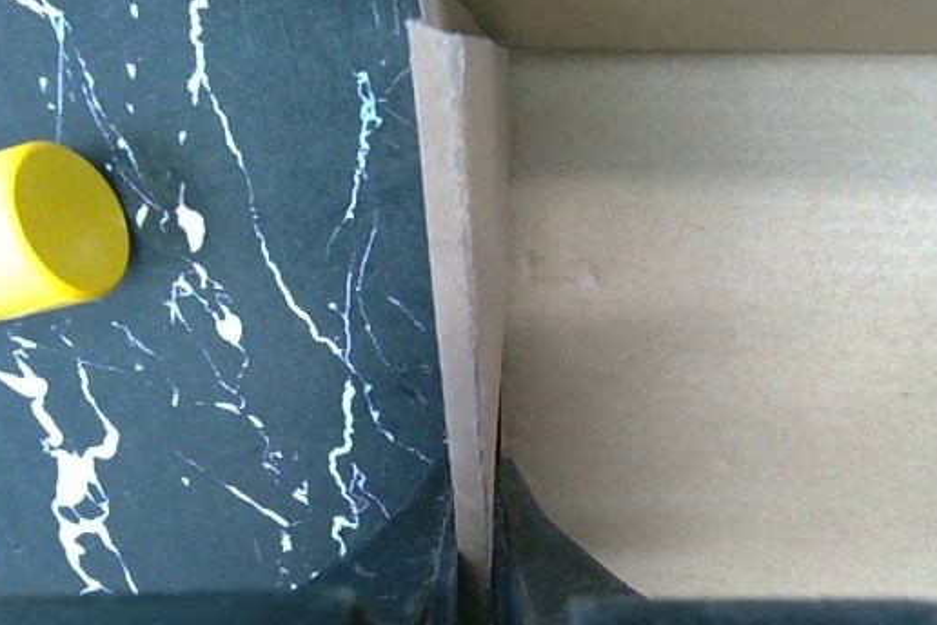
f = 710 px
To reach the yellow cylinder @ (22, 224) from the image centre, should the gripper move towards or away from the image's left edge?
towards

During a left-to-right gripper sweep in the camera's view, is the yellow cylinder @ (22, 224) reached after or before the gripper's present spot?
before

